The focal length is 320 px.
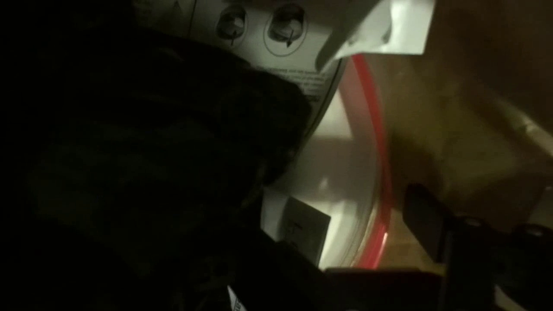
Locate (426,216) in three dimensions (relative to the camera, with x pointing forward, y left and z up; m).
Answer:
(0.143, -0.067, -0.027)

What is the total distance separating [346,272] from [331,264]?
0.281 feet

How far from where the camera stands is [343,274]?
93mm

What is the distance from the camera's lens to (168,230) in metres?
0.104

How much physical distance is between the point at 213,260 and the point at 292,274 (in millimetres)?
39

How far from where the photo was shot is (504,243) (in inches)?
4.50

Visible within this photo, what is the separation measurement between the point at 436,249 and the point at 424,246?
13mm

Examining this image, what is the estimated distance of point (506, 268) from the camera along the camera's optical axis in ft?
0.375

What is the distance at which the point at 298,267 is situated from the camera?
3.46 inches

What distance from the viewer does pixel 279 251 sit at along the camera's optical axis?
95mm

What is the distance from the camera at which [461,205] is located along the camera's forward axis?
0.165 m

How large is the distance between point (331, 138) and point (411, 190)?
0.156ft

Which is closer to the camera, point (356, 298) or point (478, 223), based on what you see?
point (356, 298)

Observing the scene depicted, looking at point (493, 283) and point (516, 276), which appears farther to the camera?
point (516, 276)

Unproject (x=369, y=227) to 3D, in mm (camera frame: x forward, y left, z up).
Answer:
(180, -52, -40)

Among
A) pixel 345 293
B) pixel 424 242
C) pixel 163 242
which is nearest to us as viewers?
pixel 345 293

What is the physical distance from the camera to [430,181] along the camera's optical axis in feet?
0.555
